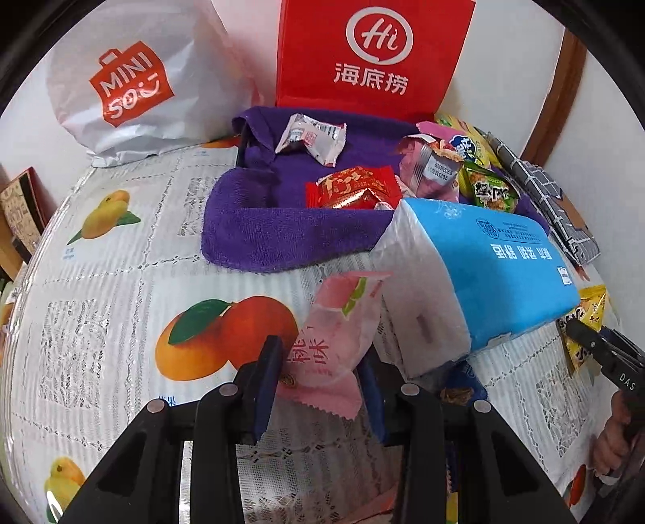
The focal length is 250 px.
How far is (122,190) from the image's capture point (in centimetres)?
18.2

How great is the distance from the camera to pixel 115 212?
164mm

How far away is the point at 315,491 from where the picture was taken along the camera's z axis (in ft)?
0.276

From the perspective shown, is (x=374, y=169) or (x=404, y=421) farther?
(x=374, y=169)

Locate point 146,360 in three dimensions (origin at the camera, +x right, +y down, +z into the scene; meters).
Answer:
(-0.094, 0.044, 0.107)

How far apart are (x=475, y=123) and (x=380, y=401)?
602 mm

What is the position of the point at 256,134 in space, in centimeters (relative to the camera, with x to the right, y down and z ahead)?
(-6.2, -14.8, 21.6)

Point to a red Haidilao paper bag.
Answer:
(375, 53)

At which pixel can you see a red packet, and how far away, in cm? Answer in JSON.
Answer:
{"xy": [351, 188], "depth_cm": 16.0}

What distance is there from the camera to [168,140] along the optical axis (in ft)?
0.711

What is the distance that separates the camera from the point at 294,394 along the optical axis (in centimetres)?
9.8

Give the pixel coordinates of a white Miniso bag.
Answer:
[125, 85]

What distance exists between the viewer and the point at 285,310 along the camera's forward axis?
13.7cm

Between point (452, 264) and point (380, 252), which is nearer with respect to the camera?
point (452, 264)

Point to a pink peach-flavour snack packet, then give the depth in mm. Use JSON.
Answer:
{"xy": [335, 327], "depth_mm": 95}

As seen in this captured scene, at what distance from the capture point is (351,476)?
91 mm

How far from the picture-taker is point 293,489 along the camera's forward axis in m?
0.084

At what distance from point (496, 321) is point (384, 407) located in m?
0.061

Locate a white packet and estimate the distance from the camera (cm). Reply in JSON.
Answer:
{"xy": [313, 137], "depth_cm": 21.7}

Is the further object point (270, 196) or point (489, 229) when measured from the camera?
point (270, 196)

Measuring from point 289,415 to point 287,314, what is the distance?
0.056 m

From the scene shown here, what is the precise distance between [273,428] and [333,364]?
4.7 centimetres

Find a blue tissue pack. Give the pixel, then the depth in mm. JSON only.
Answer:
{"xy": [496, 274], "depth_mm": 96}
